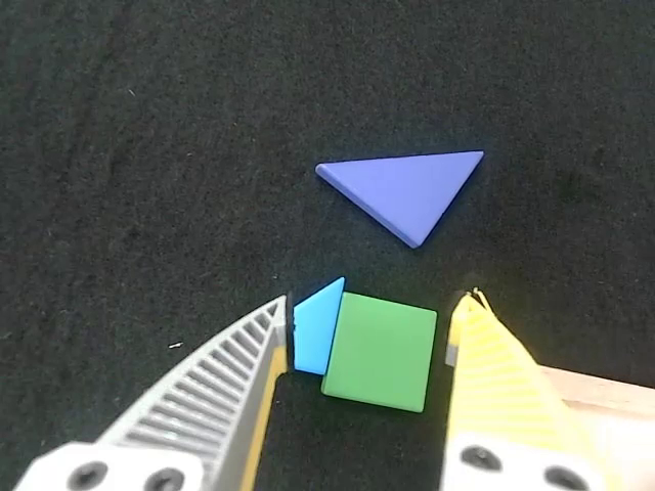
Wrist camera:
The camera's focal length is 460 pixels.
The green square at (x=381, y=351) has a depth from the camera of 0.157 meters.
The camera is separated from the spot at (x=550, y=182) by 0.187 meters.
Looking through the camera, the spot at (x=436, y=121) is about 0.185 meters away.
The purple triangle at (x=407, y=189) sits 0.170 meters from the camera.
The depth of the light blue triangle at (x=318, y=329) exceeds that of the spot at (x=256, y=355) by 0.048 meters.
The image puts the spot at (x=105, y=314) at a depth of 0.154 meters.
The estimated depth of the spot at (x=249, y=211) from the camera is 0.167 meters.
